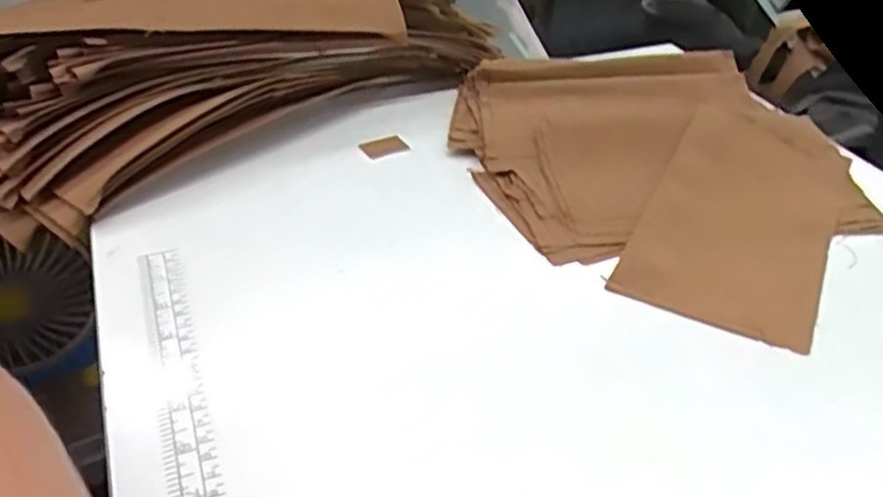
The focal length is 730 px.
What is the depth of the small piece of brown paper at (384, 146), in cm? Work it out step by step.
Edges: (363, 153), (404, 141)
Real size ≈ 3.2 cm
Size in the image = √((404 − 363)² + (153 − 141)²) = 43 px
Distance from the camera = focal length × real size / size in the image = 730 × 3.2 / 43 = 54.3 cm
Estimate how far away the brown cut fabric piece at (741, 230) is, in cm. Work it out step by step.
Edges: (777, 114), (707, 324)
Real size ≈ 14.1 cm
Size in the image = √((777 − 707)² + (324 − 114)²) = 221 px
Distance from the camera = focal length × real size / size in the image = 730 × 14.1 / 221 = 46.6 cm
